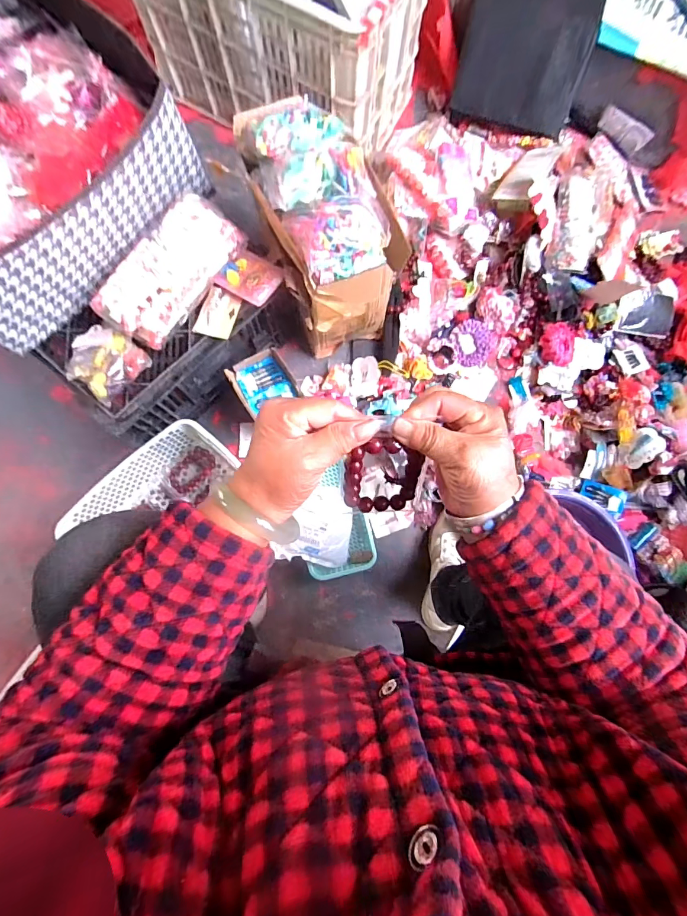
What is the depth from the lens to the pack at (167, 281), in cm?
60.1
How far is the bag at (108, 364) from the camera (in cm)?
58.6
